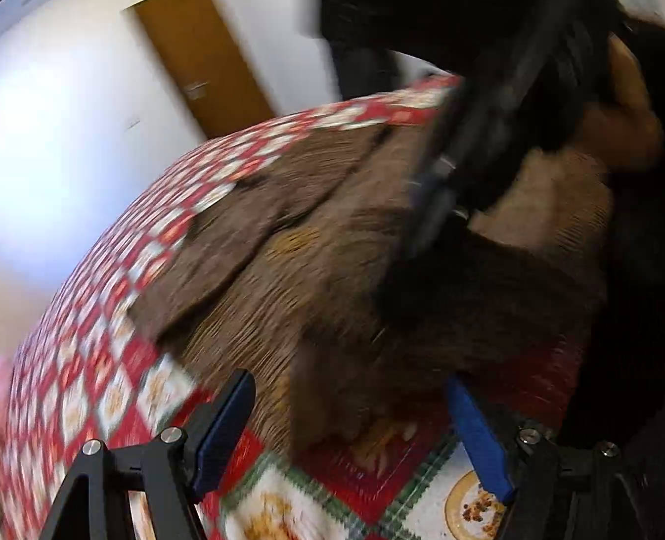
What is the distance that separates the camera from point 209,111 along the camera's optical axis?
2145 millimetres

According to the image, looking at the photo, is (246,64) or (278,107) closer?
(246,64)

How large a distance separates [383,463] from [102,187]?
2.43 m

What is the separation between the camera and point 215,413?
0.08m

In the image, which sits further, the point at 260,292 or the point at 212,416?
the point at 260,292

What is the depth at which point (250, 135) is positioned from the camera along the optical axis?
0.76 m

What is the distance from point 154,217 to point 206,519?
69.3 centimetres

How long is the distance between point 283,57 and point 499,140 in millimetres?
2898

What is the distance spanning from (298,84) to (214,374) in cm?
281.9

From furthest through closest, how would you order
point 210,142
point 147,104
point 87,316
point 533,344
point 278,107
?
point 278,107 > point 147,104 > point 210,142 > point 87,316 > point 533,344

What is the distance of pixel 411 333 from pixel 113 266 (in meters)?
0.71

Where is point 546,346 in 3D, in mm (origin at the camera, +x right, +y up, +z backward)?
(127, -43, -144)

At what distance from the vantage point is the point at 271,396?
20.7cm

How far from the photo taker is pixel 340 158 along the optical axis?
1.317 ft

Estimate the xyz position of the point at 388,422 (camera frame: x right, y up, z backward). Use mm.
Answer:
(33, -91, -163)

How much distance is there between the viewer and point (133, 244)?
604mm

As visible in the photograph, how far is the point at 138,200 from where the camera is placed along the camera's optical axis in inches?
41.34

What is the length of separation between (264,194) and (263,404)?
0.988 feet

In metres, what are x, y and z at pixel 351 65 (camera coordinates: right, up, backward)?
(0.110, 1.447, -1.790)

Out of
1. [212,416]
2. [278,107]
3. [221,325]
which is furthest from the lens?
[278,107]

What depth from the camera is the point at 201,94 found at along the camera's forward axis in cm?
203.5

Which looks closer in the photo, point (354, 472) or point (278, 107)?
point (354, 472)

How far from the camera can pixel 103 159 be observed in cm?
164.5
